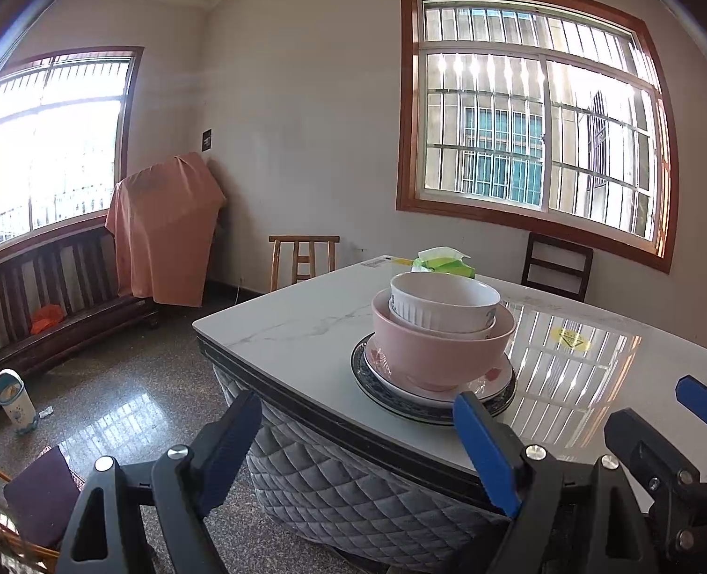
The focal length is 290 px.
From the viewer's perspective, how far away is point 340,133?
1.513 meters

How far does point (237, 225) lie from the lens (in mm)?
2143

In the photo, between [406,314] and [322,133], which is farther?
[322,133]

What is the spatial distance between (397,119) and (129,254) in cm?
206.9

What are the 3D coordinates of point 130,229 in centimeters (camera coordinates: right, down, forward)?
(-159.3, -45.1, 157.5)

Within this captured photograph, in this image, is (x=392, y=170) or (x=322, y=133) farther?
(x=322, y=133)

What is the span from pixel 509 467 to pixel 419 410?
7.31 inches

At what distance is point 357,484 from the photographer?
0.359 metres

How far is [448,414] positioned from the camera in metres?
0.230

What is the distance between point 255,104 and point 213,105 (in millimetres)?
637

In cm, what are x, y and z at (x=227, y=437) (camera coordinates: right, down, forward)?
(-4.1, 4.7, 7.6)

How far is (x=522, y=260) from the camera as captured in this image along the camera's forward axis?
3.880ft

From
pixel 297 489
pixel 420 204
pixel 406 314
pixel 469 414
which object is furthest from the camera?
pixel 420 204

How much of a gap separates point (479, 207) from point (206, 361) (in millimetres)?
1677

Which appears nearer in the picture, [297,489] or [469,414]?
[469,414]

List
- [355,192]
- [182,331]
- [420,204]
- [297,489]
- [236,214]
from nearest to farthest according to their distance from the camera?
[297,489] < [420,204] < [355,192] < [182,331] < [236,214]

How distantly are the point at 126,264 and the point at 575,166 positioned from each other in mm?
3007

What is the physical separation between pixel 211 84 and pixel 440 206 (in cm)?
239.2

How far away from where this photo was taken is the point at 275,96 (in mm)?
1660

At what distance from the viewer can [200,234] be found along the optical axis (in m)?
1.908

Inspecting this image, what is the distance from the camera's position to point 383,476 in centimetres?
28.5

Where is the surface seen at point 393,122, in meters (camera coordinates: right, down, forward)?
(0.207, -0.880, 1.343)

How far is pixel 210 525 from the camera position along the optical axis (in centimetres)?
58.7
